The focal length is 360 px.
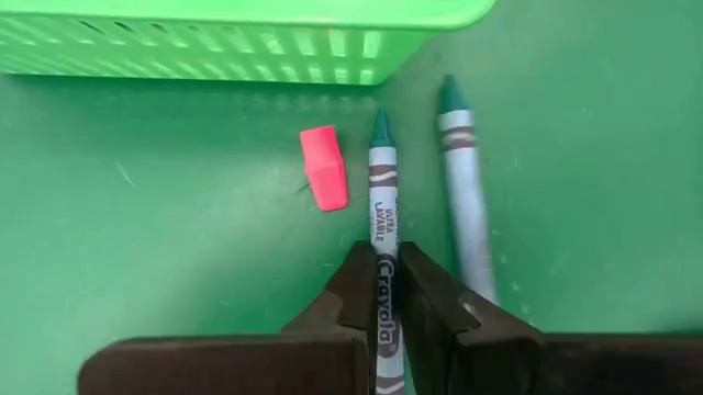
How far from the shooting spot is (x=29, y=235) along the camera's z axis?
3.96 inches

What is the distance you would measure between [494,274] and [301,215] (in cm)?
5.9

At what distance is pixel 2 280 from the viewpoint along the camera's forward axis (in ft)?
0.328

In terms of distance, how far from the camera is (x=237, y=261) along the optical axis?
4.10 inches

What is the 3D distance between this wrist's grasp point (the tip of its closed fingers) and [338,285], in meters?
0.036

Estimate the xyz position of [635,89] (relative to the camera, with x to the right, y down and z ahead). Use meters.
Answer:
(0.084, -0.033, 0.105)

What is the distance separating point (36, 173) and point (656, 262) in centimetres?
18.3

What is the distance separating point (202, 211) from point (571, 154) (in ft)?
0.361

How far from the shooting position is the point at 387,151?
9.8cm

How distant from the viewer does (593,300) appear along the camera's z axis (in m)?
0.104

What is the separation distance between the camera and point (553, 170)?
0.104m

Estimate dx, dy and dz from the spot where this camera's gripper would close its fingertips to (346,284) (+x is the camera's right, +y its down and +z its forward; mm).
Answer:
(-12, -1, -32)

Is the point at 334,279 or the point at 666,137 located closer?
the point at 334,279

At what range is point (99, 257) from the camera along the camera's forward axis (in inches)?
4.02

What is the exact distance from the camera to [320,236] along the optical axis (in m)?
0.104

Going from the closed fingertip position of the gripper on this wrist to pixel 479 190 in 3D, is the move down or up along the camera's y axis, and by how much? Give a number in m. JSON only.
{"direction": "up", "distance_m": 0.022}

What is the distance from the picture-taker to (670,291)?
104 millimetres

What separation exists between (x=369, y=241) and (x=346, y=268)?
1.9 cm

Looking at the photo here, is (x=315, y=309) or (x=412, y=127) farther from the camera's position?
(x=412, y=127)

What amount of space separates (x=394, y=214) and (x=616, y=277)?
2.73 inches

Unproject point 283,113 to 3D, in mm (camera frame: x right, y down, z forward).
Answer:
(-21, -26, 105)

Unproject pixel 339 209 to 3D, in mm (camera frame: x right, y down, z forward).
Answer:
(-4, 3, 104)

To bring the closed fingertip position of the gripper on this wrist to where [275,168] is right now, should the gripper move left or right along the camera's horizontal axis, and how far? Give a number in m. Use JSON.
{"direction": "left", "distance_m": 0.033}

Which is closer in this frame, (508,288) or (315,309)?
(315,309)

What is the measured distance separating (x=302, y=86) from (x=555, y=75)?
75 mm
